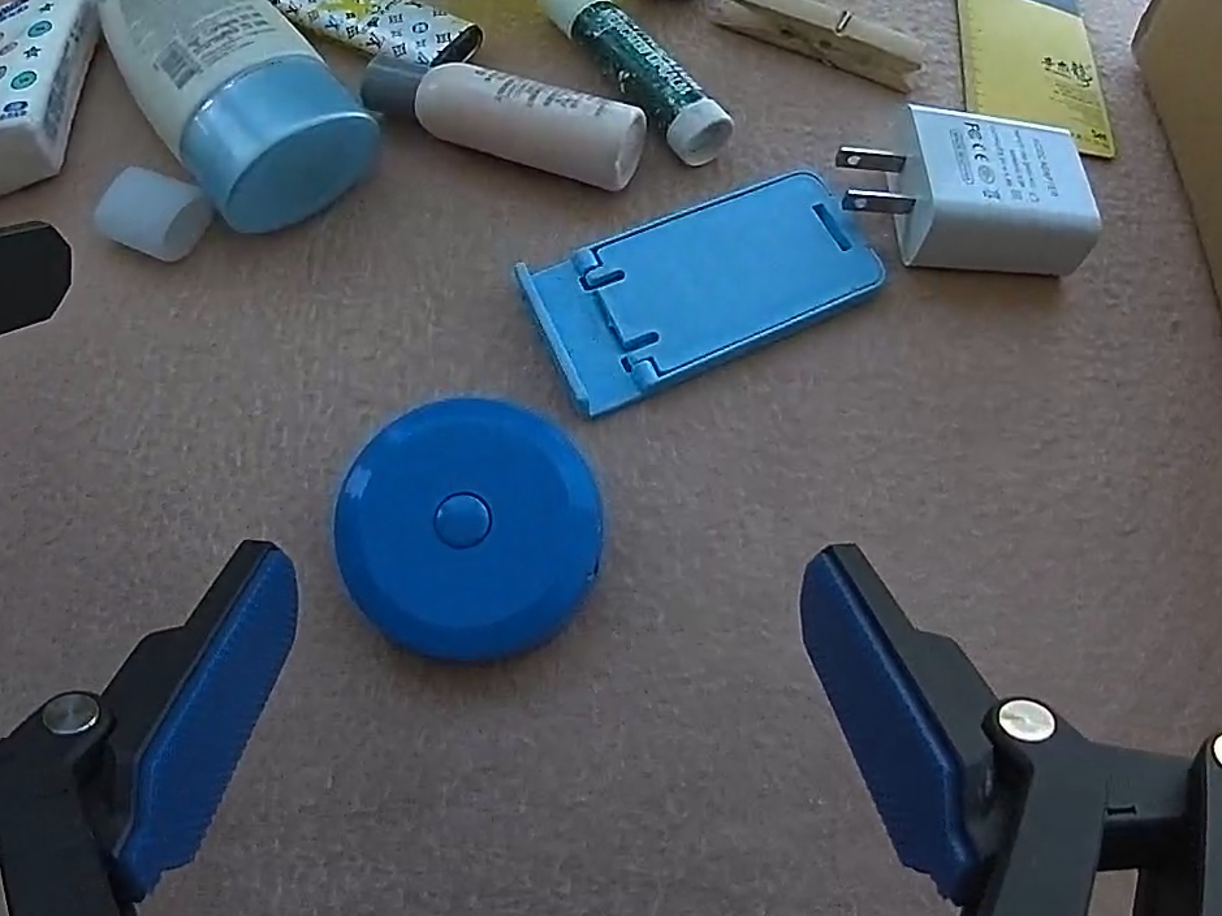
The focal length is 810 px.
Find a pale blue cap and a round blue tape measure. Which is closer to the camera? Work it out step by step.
Pale blue cap: at (277, 143), depth ≈ 16.8 cm
Round blue tape measure: at (465, 526), depth ≈ 14.1 cm
Comparison: 14.1 < 16.8
Answer: round blue tape measure
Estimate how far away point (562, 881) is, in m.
0.121
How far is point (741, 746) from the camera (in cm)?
13.1
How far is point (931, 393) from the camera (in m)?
0.160
